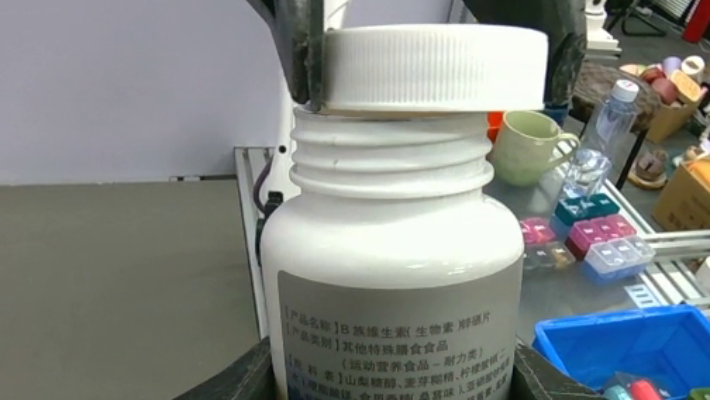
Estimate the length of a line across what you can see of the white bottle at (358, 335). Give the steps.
Actual size ≈ 4.6 cm
Edges: (271, 335), (514, 335)
Apparent size = 514 − 271 = 243 px
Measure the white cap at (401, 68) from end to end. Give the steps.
Actual size ≈ 3.4 cm
Edges: (324, 68), (545, 68)
Apparent size = 545 − 324 = 221 px
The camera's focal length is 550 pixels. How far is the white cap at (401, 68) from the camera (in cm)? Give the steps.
Depth = focal length × actual size / apparent size = 550 × 3.4 / 221 = 8.5 cm
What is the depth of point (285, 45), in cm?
8.8
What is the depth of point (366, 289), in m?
0.087
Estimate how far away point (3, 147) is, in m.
0.698
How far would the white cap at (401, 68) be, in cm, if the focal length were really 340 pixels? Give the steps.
Depth = focal length × actual size / apparent size = 340 × 3.4 / 221 = 5.2 cm
